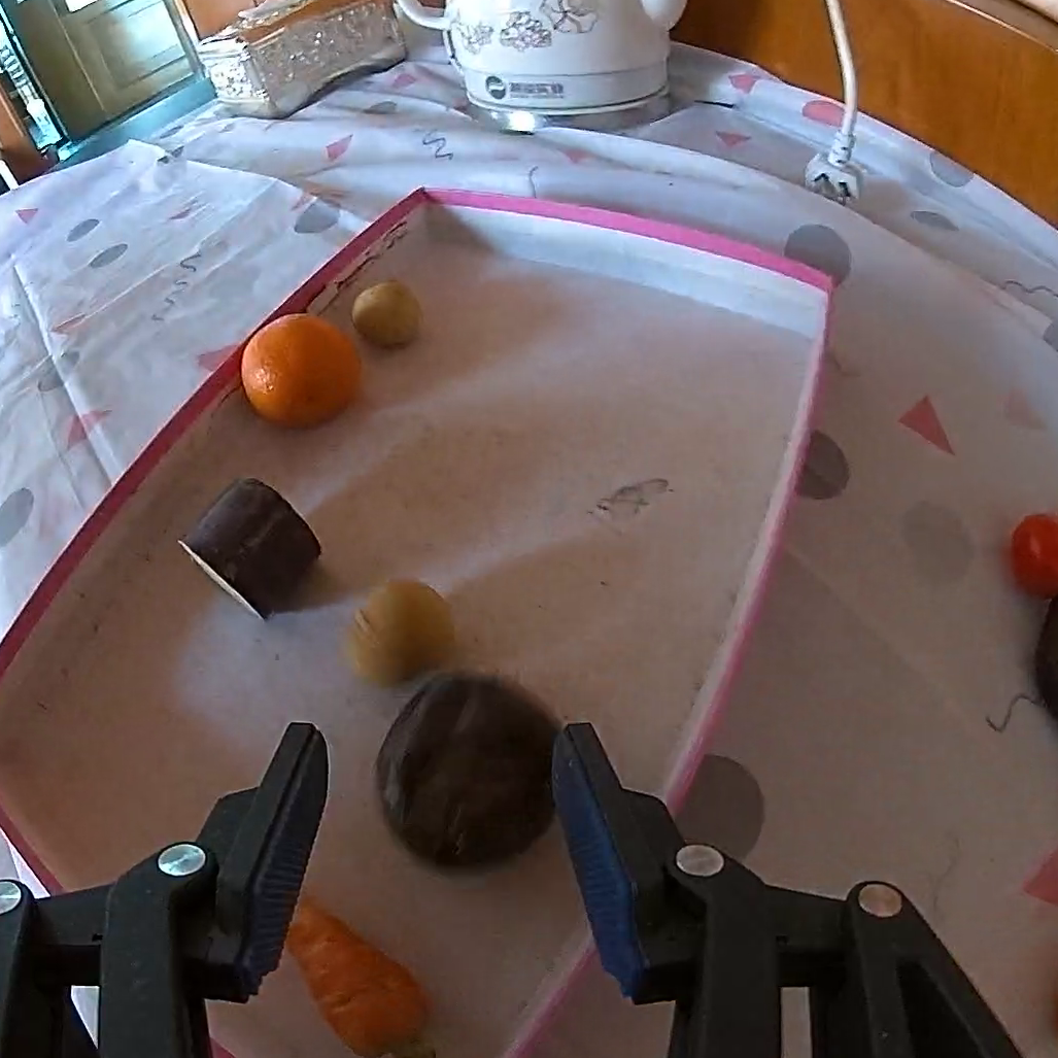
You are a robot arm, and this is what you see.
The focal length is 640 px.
(1) If rows were numbered upward starting from the bottom edge, which of the dark sugarcane stub or the carrot would be in a lower-numbered row?
Solution: the carrot
(2) When rendering a z-buffer whose values increase with distance from the camera, which has the smaller value, the carrot or the small yellowish fruit at column 386, row 312?
Solution: the carrot
(3) Which image direction, right or left, takes a centred tool away from the carrot?
Solution: right
(4) Working right-to-left across the frame, which of the dark round fruit at column 466, row 786 and the dark sugarcane stub gets handled last, the dark sugarcane stub or the dark round fruit at column 466, row 786?
Solution: the dark sugarcane stub
